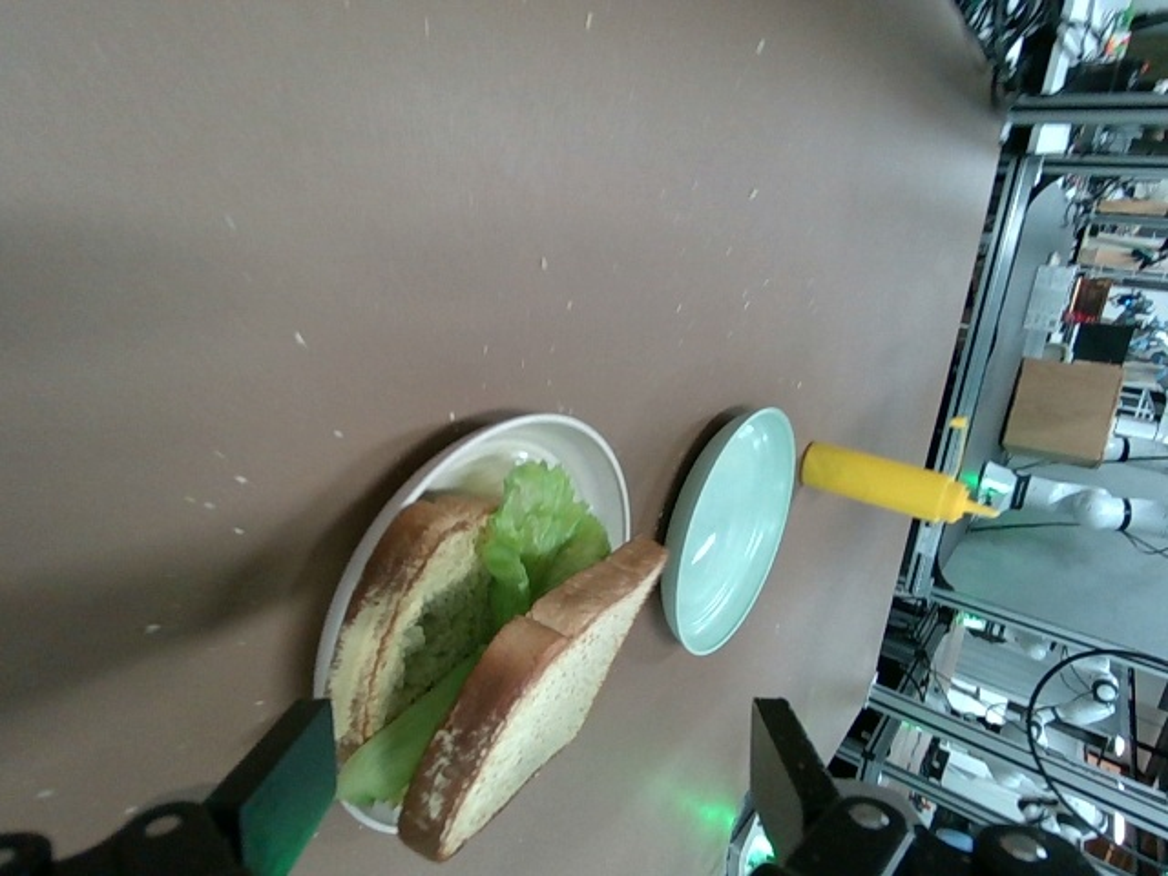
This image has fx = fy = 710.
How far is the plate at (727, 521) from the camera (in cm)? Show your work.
Actual span ≈ 18.7 cm
Edge pixels: (684, 646), (769, 409)
Span in pixels = sqrt((769 - 684)^2 + (646 - 409)^2) = 252 px
Depth = focal length * actual span / span in pixels = 710 * 18.7 / 252 = 52.7 cm
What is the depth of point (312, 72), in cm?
21.3
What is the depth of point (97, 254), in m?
0.180
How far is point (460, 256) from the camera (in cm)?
27.8
